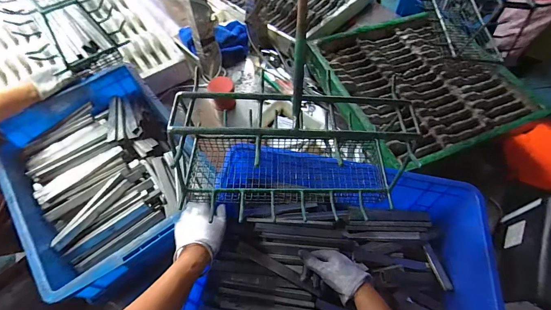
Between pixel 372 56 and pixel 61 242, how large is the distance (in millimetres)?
957

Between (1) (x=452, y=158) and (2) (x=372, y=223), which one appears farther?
(1) (x=452, y=158)

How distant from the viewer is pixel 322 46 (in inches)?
38.26

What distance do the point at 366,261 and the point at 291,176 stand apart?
282 mm

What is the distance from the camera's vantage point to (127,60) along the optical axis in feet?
3.175

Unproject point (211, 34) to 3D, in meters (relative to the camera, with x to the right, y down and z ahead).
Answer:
(-0.183, -0.352, 0.848)

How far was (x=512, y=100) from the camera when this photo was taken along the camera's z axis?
82.6 centimetres

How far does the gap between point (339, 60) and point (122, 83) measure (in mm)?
661

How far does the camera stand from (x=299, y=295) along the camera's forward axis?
0.551 m

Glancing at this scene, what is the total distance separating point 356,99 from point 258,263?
36.6cm

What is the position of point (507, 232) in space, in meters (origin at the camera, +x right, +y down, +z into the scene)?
(0.558, 0.186, 0.676)

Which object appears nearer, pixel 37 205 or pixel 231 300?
pixel 231 300

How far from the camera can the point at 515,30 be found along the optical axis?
877mm

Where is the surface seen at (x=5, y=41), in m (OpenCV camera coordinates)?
(-0.867, -0.368, 0.977)

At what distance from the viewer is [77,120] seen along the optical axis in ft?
2.578

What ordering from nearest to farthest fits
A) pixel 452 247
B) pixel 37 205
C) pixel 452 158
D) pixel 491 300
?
pixel 491 300
pixel 452 247
pixel 37 205
pixel 452 158

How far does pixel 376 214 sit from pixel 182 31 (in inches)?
31.17

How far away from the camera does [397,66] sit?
921 mm

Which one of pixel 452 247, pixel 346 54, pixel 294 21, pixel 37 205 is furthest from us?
pixel 294 21

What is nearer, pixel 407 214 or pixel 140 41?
pixel 407 214

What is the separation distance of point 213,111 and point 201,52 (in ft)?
0.604

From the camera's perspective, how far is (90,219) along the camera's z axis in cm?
65.0

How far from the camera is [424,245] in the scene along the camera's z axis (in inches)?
25.08
